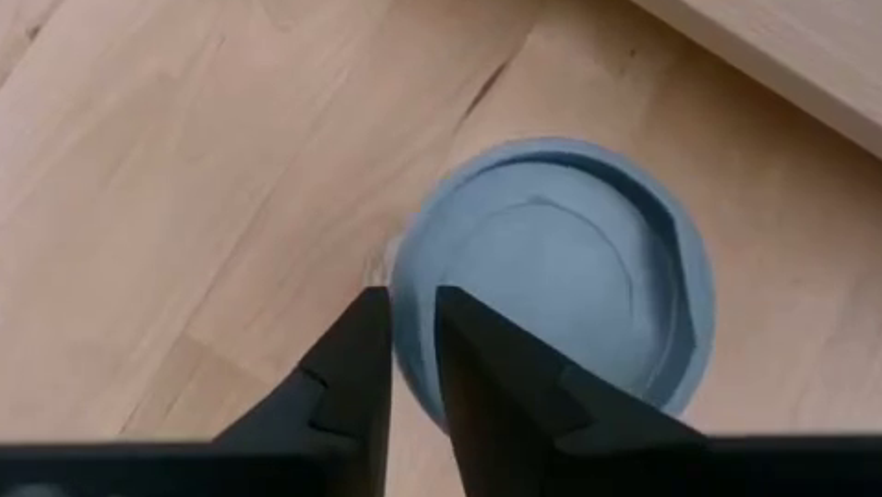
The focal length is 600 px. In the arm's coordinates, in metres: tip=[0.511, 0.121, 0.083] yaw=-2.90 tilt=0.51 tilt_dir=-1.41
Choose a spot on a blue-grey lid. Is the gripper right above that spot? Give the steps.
Blue-grey lid: pixel (548, 228)
Going straight down, the gripper lands at: (416, 320)
Offset right in the image: about 0.026 m
Offset up in the image: about 0.018 m
Image right, in the arm's axes = (cos(yaw), sin(yaw)) = (cos(-2.90), sin(-2.90)) = (-0.971, -0.239)
Image up, in the arm's axes = (-sin(yaw), cos(yaw)) = (0.239, -0.971)
Move = offset right * image right + offset up * image up = 0.026 * (-0.971, -0.239) + 0.018 * (0.239, -0.971) = (-0.021, -0.024) m
Target = tip + move = (0.511, 0.121) + (-0.021, -0.024) = (0.490, 0.097) m
Length of the move = sqrt((-0.021)^2 + (-0.024)^2) = 0.032 m
Lined up (within 0.02 m)? 0.032 >= 0.02, so no
